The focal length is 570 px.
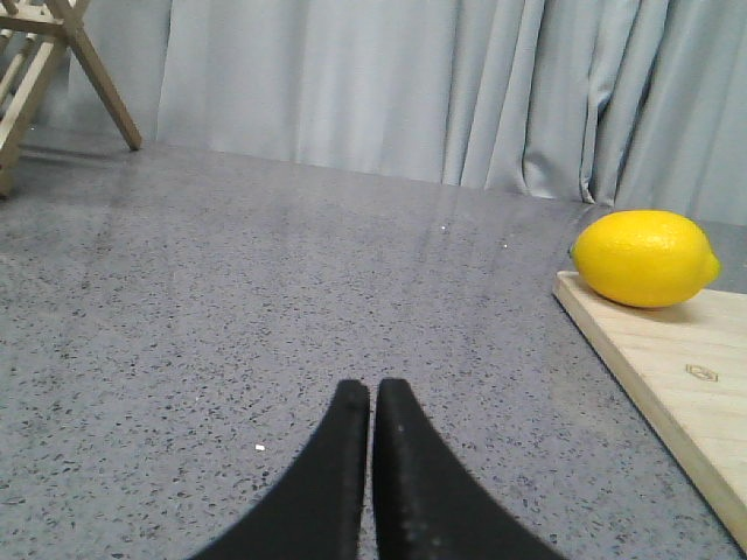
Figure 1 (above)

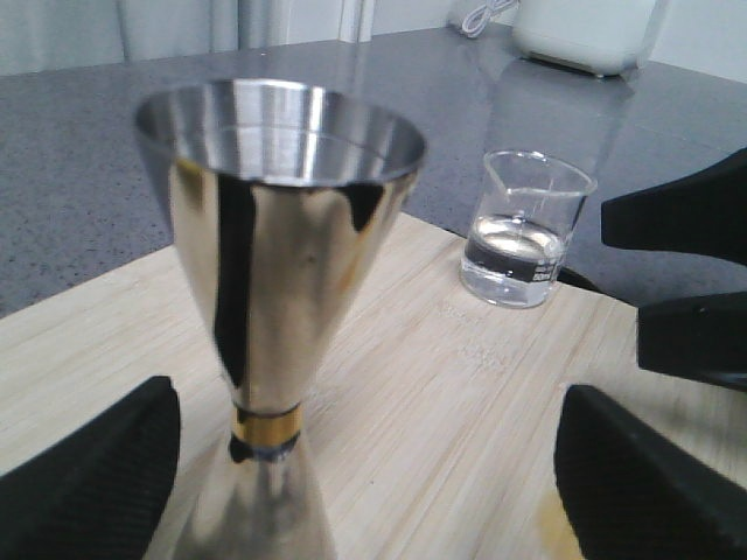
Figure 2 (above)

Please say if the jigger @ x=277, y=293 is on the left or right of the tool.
left
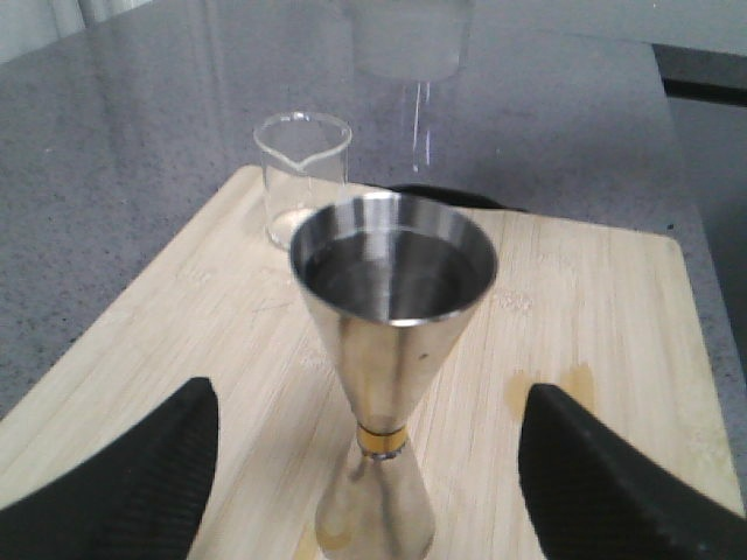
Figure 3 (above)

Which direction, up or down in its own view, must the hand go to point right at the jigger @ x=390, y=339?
up
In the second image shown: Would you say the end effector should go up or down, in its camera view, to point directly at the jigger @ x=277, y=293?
up
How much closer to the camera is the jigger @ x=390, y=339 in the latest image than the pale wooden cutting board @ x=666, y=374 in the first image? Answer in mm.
196
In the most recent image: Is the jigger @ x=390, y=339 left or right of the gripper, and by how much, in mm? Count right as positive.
4
